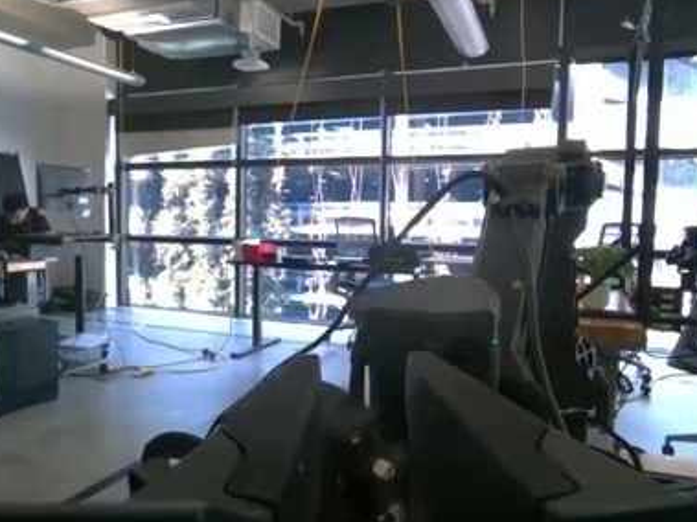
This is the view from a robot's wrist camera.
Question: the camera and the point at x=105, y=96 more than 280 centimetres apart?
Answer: Yes.

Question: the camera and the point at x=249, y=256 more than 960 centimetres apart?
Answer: No.

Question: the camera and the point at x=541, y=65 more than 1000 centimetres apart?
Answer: No.

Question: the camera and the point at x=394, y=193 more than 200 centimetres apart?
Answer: Yes.

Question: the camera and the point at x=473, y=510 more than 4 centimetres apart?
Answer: Yes.

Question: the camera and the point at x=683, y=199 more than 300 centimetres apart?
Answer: Yes.

